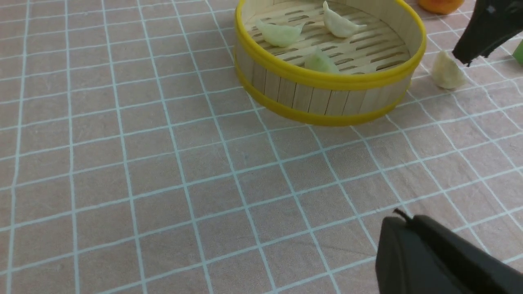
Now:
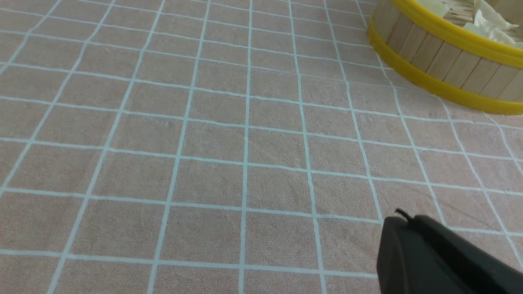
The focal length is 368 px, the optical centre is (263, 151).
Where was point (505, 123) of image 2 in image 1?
[370, 133]
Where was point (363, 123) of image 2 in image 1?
[246, 184]
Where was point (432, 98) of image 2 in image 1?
[304, 130]
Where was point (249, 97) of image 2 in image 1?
[132, 199]
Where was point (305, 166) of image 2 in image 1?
[199, 259]
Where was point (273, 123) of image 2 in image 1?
[162, 221]
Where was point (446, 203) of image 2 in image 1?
[327, 246]
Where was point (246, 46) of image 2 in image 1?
[118, 135]
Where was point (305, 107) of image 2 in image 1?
[189, 188]
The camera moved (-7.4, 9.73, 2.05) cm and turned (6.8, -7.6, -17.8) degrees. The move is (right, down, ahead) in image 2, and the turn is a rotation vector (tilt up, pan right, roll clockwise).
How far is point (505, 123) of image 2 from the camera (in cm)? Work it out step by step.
In image 1: (370, 133)
Lens distortion: small
Without the rotation = (370, 133) rotated by (-6.8, 7.6, 17.8) degrees = (419, 220)
Shift in y = 220 - 123 = 97 px
Pixels from centre = 220 - 151 = 69 px
Depth = (focal length * move down - pixels from centre * move ahead) / shift = (368 * 9.73 - 69 * 2.05) / 97 = (3580.64 - 141.45) / 97 = 3439.19 / 97 = 35.5 cm
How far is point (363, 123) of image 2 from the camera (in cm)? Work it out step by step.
In image 1: (246, 184)
Lens distortion: small
Without the rotation = (246, 184) rotated by (-6.8, 7.6, 17.8) degrees = (278, 229)
Shift in y = 229 - 123 = 106 px
Pixels from centre = 229 - 151 = 78 px
Depth = (focal length * move down - pixels from centre * move ahead) / shift = (368 * 9.73 - 78 * 2.05) / 106 = (3580.64 - 159.9) / 106 = 3420.74 / 106 = 32.3 cm
